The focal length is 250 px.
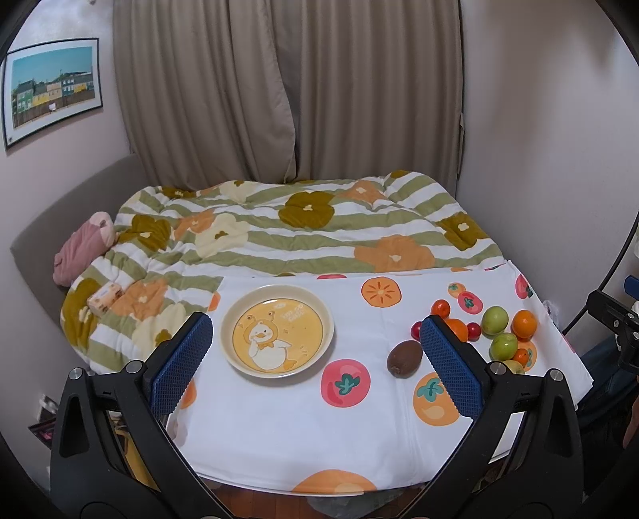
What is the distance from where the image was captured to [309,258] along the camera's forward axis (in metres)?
0.870

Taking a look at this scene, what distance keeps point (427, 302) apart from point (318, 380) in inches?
10.22

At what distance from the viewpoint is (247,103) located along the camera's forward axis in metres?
1.106

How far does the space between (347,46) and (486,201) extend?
3.713ft

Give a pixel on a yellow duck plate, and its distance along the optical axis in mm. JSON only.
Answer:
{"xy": [277, 335], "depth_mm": 403}

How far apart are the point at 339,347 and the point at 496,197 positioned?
1.156 meters

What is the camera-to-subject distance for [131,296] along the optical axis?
0.704 metres

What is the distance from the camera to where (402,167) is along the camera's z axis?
1.413 m

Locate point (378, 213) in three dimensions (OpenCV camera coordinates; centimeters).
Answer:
(25.3, -13.0, 99.2)

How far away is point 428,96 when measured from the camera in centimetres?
113.5

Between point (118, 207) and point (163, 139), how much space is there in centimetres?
53.8

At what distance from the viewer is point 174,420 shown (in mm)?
261

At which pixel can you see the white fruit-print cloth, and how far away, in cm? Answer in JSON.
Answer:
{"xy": [288, 419], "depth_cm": 28.3}

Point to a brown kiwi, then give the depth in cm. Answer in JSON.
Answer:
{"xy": [404, 357], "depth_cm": 32.1}

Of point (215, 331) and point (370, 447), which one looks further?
point (215, 331)

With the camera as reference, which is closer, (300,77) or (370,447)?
(370,447)

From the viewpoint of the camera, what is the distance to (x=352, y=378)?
0.335 metres

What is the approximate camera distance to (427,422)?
0.255 m

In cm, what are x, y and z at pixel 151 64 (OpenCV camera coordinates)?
(-102.7, -111.7, 93.9)

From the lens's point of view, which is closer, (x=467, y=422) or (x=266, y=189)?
(x=467, y=422)

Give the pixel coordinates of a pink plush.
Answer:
[82,250]
